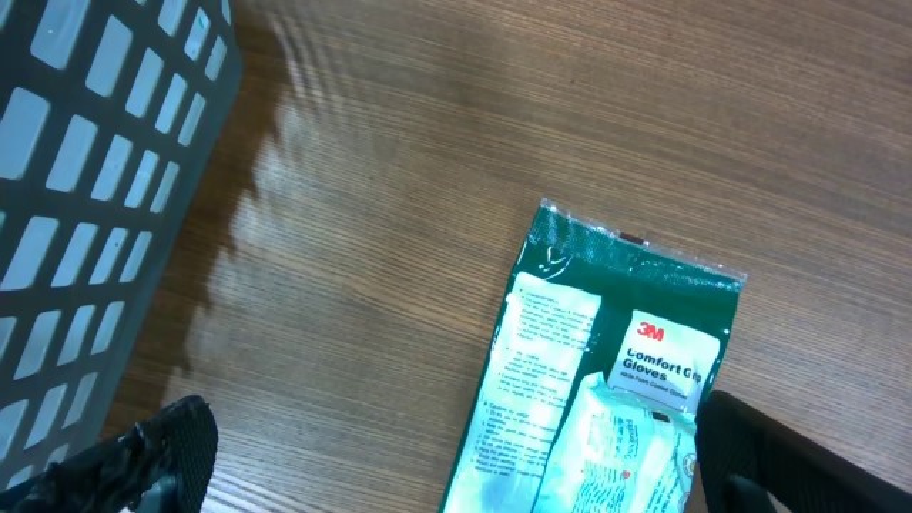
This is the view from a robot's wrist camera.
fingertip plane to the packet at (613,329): 15.5 centimetres
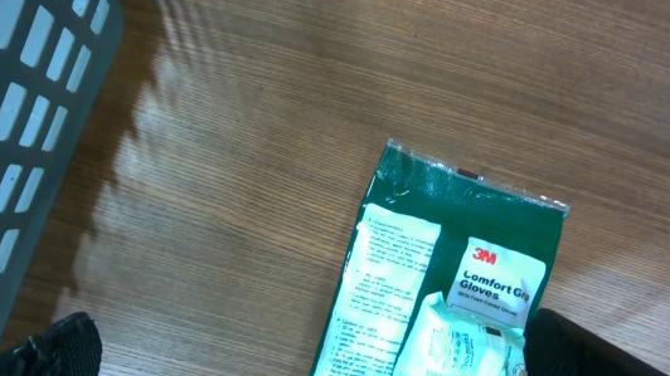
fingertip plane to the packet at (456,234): 16.3 centimetres
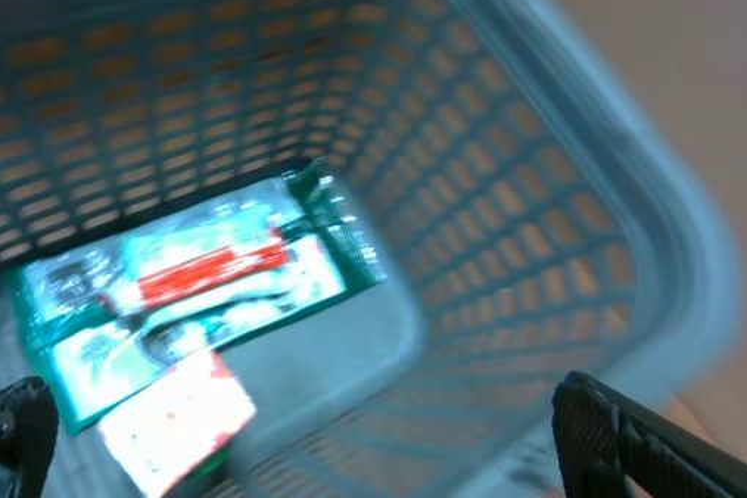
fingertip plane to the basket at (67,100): 21.6 centimetres
